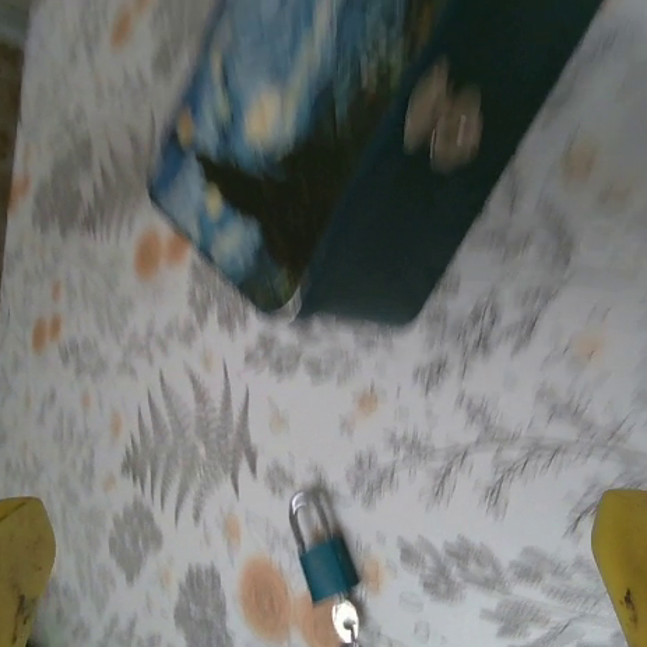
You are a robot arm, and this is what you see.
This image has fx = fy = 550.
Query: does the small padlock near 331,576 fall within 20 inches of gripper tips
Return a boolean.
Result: True
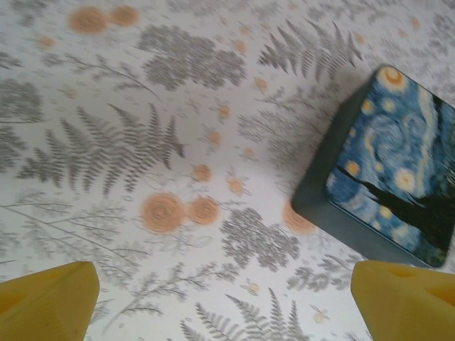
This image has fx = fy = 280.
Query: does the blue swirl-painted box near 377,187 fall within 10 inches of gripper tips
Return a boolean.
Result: True
